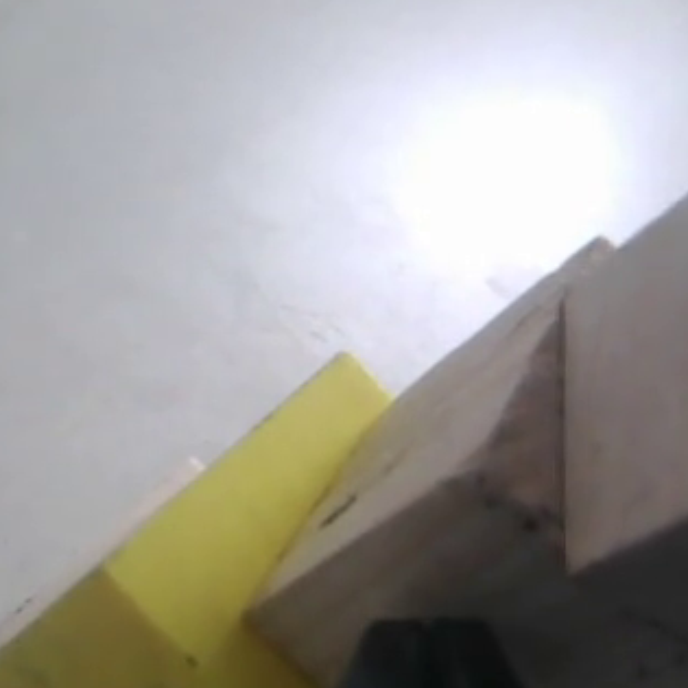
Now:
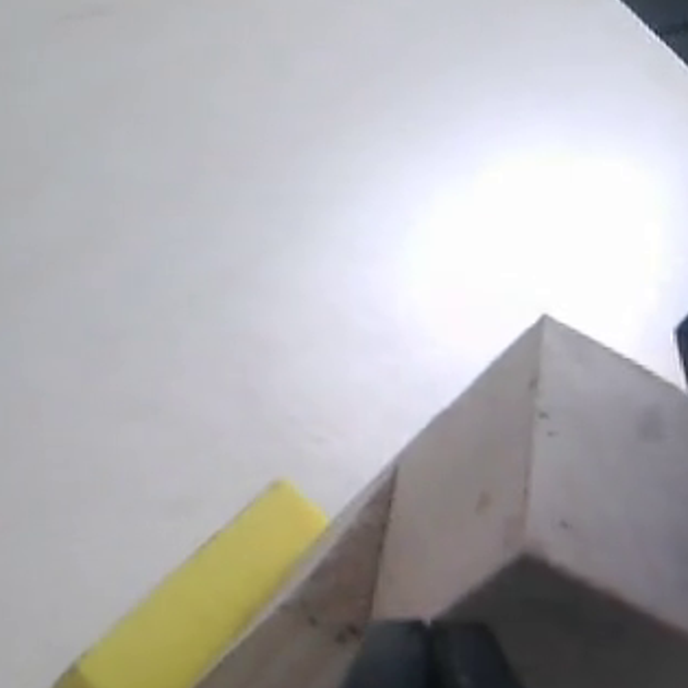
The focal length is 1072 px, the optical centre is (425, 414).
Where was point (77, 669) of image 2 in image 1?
[104, 570]
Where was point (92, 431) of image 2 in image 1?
[61, 302]
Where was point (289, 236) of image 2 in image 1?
[283, 105]
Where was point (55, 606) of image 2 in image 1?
[17, 500]
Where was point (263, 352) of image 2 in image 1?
[253, 231]
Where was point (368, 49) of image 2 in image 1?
out of view
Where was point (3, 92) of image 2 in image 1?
out of view
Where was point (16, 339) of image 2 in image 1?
out of view
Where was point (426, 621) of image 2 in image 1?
moved
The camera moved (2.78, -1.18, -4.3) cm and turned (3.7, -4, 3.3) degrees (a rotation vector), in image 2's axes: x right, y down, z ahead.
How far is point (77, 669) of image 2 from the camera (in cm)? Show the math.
In image 1: (104, 570)
Lens distortion: small
Without the rotation = (104, 570) rotated by (-3.7, 4, -3.3) degrees = (192, 654)
Parallax in x = 192 - 77 = 115 px
Pixels from centre = 192 - 425 = -233 px
Depth = (focal length * move right - pixels from centre * move ahead) / parallax = (1072 * 2.78 - (-233) * (-4.3)) / 115 = (2980.16 - 1001.9) / 115 = 1978.26 / 115 = 17.2 cm
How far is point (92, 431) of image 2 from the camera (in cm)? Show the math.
In image 1: (61, 302)
Lens distortion: small
Without the rotation = (61, 302) rotated by (-3.7, 4, -3.3) degrees = (140, 392)
Parallax in x = 140 - 92 = 48 px
Pixels from centre = 140 - 425 = -285 px
Depth = (focal length * move right - pixels from centre * move ahead) / parallax = (1072 * 2.78 - (-285) * (-4.3)) / 48 = (2980.16 - 1225.5) / 48 = 1754.66 / 48 = 36.6 cm
